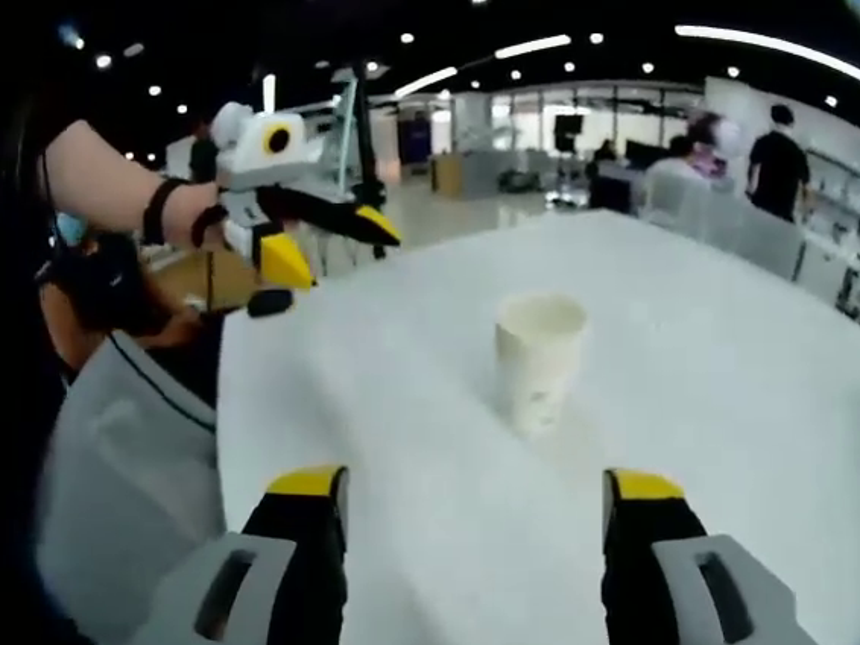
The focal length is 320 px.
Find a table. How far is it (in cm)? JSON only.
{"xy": [730, 416], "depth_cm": 26.2}
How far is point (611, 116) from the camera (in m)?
3.934
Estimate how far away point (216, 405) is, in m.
0.304
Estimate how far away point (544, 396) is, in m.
0.250
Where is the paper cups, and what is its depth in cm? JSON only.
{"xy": [540, 358], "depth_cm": 22.9}
